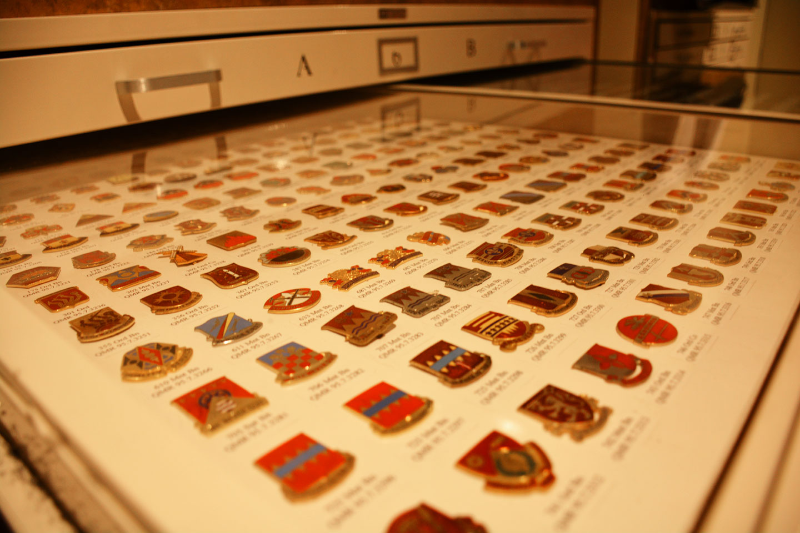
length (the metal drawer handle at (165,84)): 83 mm.
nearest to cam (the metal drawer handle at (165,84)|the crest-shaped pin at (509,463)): The crest-shaped pin.
